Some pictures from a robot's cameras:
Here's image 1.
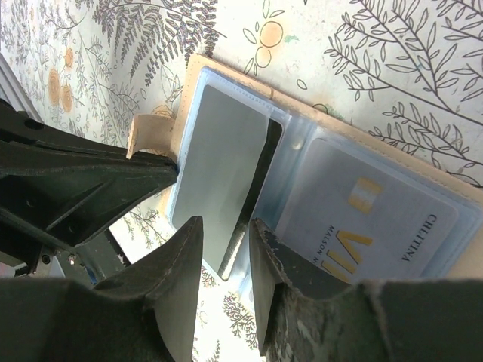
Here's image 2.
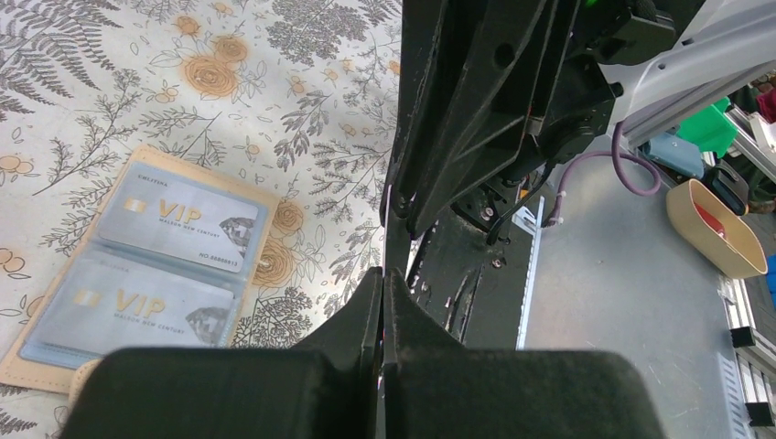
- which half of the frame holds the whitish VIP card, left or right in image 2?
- left
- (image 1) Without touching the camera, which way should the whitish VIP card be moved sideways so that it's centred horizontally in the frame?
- left
